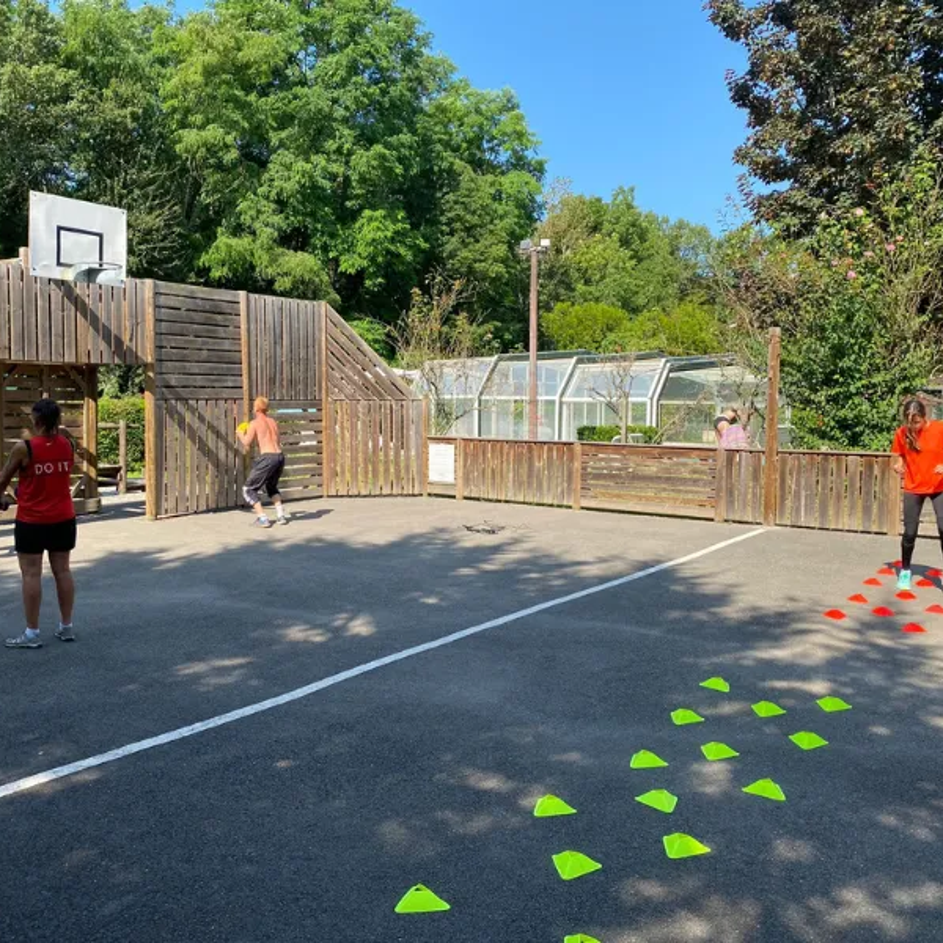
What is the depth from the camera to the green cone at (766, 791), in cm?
417.2
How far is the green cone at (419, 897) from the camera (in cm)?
322.1
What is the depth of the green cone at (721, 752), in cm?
464.1
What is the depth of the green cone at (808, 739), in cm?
478.5
